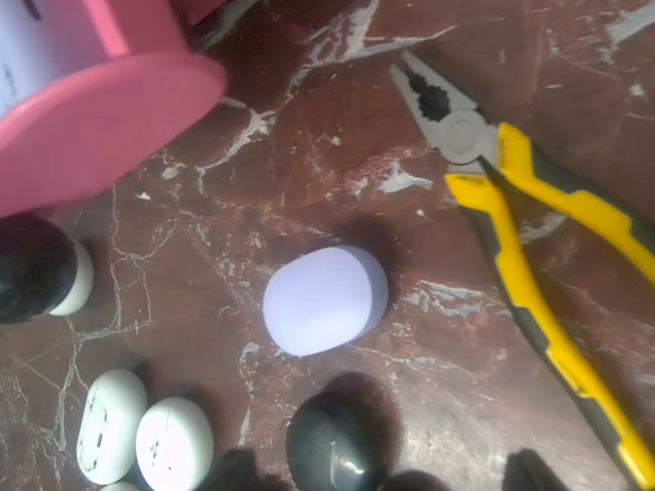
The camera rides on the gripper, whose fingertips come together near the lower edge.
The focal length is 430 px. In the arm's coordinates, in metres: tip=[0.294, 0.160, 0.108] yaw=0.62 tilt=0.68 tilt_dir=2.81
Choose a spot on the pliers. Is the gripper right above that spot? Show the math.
Pliers: at (491, 153)
Going straight down, the gripper lands at: (476, 369)
Gap right in the picture ≈ 0.011 m
Gap up in the picture ≈ 0.082 m
Picture right, in the arm's axes = (cos(yaw), sin(yaw)) = (cos(0.62), sin(0.62)) = (0.814, 0.581)
Picture up, in the arm's axes = (-sin(yaw), cos(yaw)) = (-0.581, 0.814)
Move = gap right × picture right + gap up × picture up = 0.011 × (0.814, 0.581) + 0.082 × (-0.581, 0.814) = (-0.039, 0.073) m
Target = tip + move = (0.294, 0.160) + (-0.039, 0.073) = (0.255, 0.233) m
Length of the move = √((-0.039)² + 0.073²) = 0.083 m
Lined up (within 0.02 m)? 0.083 ≥ 0.02, so no
